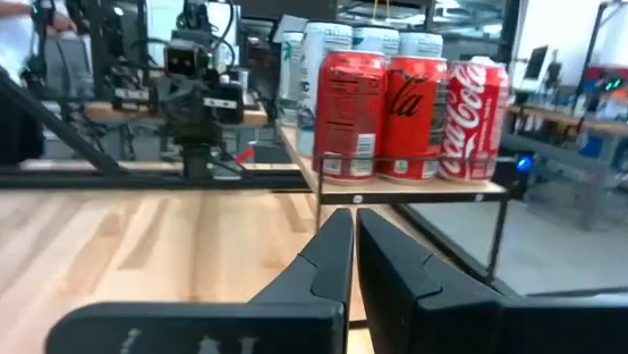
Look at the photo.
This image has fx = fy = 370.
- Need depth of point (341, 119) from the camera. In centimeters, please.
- 34.2 cm
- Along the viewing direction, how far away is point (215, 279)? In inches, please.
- 17.7 in
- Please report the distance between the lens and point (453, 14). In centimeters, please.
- 391.7 cm
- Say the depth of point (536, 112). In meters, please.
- 3.238 m
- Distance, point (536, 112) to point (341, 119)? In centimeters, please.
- 355.5 cm
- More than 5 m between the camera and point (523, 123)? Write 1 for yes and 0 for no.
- 0
